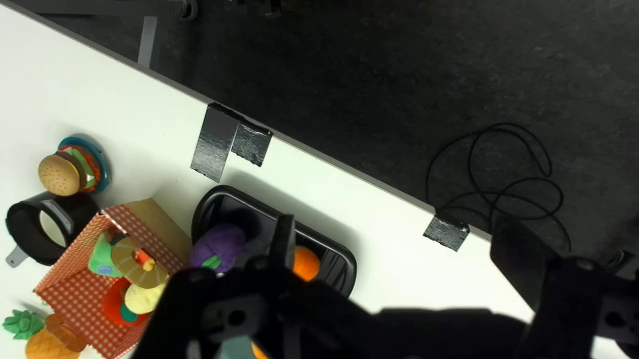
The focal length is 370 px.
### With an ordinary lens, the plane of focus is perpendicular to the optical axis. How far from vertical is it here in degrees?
around 63 deg

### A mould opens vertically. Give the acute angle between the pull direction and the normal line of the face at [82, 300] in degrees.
around 79 deg

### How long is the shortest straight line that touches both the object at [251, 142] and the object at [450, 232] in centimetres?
around 24.0 centimeters

